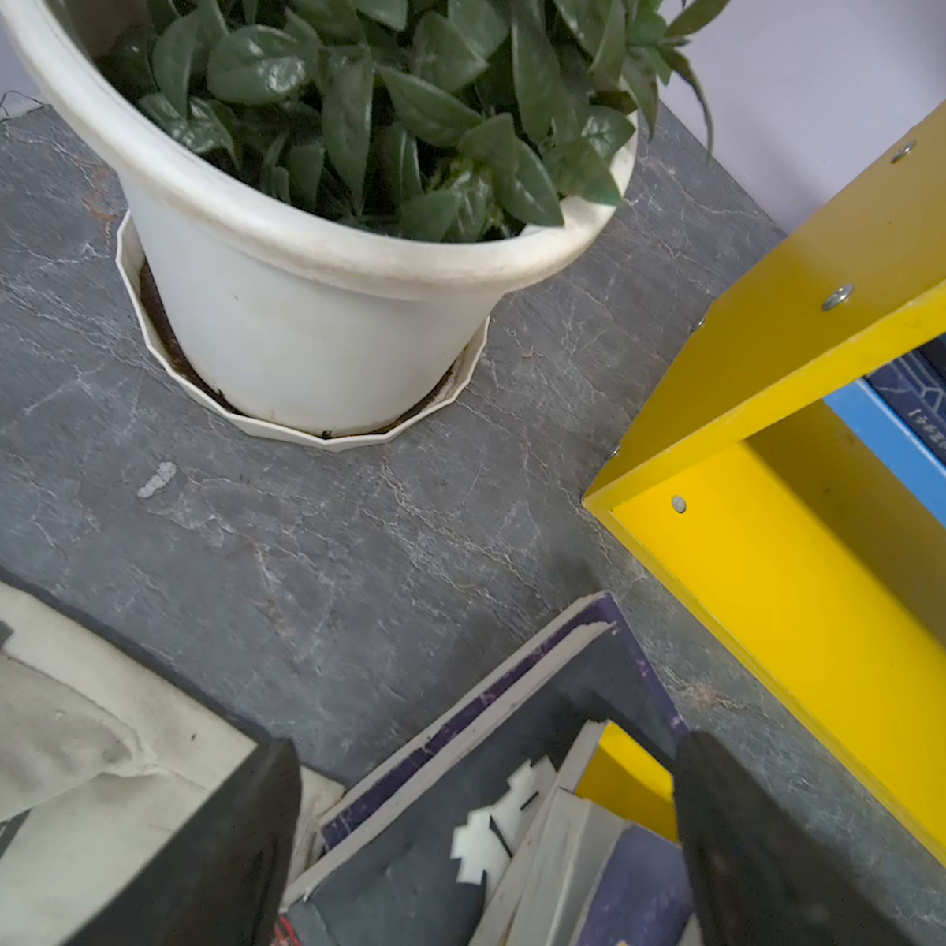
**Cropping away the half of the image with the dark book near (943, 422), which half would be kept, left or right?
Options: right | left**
left

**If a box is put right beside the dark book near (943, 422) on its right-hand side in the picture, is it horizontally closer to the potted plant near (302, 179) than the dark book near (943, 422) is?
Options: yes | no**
no

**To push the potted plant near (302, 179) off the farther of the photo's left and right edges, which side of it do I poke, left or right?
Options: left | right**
left

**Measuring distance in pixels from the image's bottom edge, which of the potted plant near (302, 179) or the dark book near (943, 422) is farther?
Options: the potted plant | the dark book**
the potted plant

